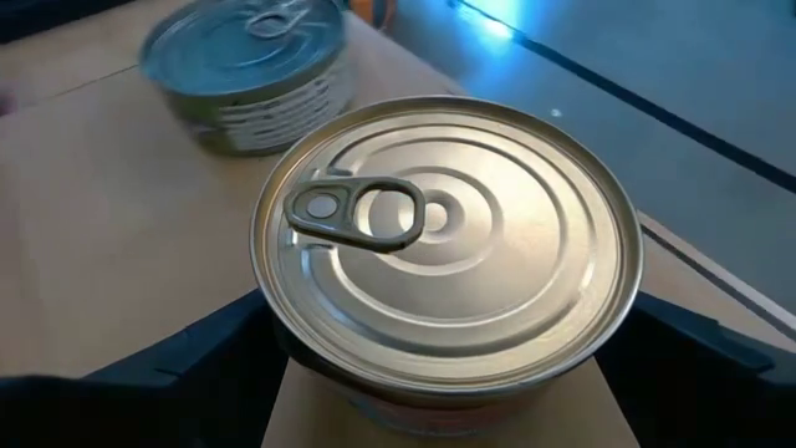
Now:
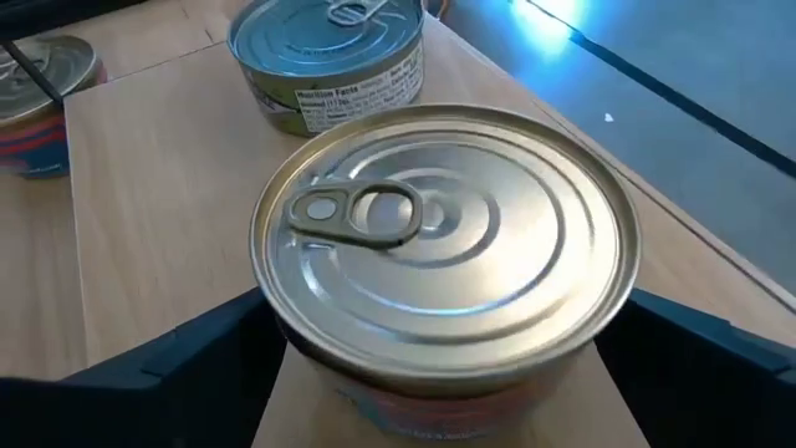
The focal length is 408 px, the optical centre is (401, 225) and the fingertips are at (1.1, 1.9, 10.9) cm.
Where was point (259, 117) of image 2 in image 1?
[183, 140]
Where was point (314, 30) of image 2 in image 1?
[232, 45]
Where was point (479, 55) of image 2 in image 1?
[414, 59]
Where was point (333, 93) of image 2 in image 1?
[257, 109]
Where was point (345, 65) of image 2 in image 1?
[267, 79]
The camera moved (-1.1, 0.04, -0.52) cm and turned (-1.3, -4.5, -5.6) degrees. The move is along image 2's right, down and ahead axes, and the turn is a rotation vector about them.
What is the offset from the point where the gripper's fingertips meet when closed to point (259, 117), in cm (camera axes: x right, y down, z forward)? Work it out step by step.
Match in image 1: (183, 140)
Lens distortion: small
Without the rotation = (183, 140) rotated by (1.3, 4.5, 5.6) degrees = (231, 115)
Parallax in x = 231 - 259 = -28 px
Pixels from centre = 231 - 401 = -170 px
Depth = (focal length * move right - pixels from centre * move ahead) / parallax = (408 * (-1.1) - (-170) * (-0.52)) / (-28) = (-448.8 - 88.4) / (-28) = -537.2 / (-28) = 19.2 cm
Right of the camera = (x - centre x) * depth / focal length = (259 - 401) * 19.2 / 408 = -6.7 cm
Down from the camera = (y - centre y) * depth / focal length = (117 - 225) * 19.2 / 408 = -5.1 cm
Offset = (right, down, depth) - fingertips = (-6.7, -5.1, 19.2) - (1.1, 1.9, 10.9) = (-7.8, -7.0, 8.3) cm
Between the fingers? no
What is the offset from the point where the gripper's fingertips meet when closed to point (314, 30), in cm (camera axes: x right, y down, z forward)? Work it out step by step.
Match in image 1: (232, 45)
Lens distortion: small
Without the rotation = (232, 45) rotated by (1.3, 4.5, 5.6) degrees = (285, 25)
Parallax in x = 285 - 314 = -29 px
Pixels from centre = 285 - 401 = -116 px
Depth = (focal length * move right - pixels from centre * move ahead) / parallax = (408 * (-1.1) - (-116) * (-0.52)) / (-29) = (-448.8 - 60.32) / (-29) = -509.12 / (-29) = 17.6 cm
Right of the camera = (x - centre x) * depth / focal length = (314 - 401) * 17.6 / 408 = -3.8 cm
Down from the camera = (y - centre y) * depth / focal length = (30 - 225) * 17.6 / 408 = -8.4 cm
Offset = (right, down, depth) - fingertips = (-3.8, -8.4, 17.6) - (1.1, 1.9, 10.9) = (-4.9, -10.3, 6.7) cm
Between the fingers? no
